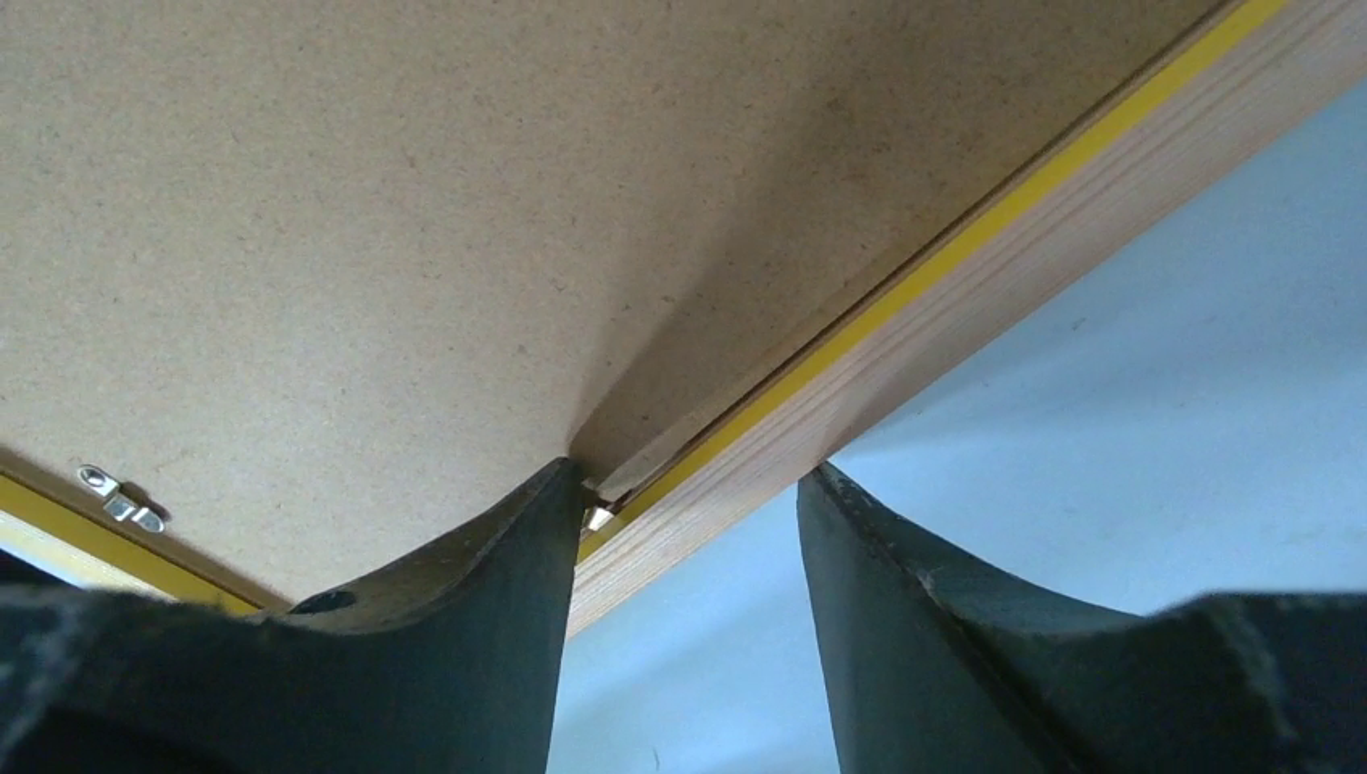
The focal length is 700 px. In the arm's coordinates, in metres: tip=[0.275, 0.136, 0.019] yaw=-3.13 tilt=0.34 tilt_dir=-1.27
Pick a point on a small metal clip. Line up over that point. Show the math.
Small metal clip: pixel (121, 507)
Where the gripper would land: (686, 469)
Error right in the image ≈ -0.141 m
Error up in the image ≈ -0.022 m
Image right, in the arm's axes = (cos(yaw), sin(yaw)) = (cos(-3.13), sin(-3.13)) = (-1.000, -0.012)
Image up, in the arm's axes = (-sin(yaw), cos(yaw)) = (0.012, -1.000)
Move = error right × image right + error up × image up = -0.141 × (-1.000, -0.012) + (-0.022) × (0.012, -1.000) = (0.141, 0.024) m
Target = tip + move = (0.275, 0.136) + (0.141, 0.024) = (0.416, 0.160) m
Length of the move = √(0.141² + 0.024²) = 0.143 m
Already lined up (within 0.02 m)? 0.143 ≥ 0.02, so no
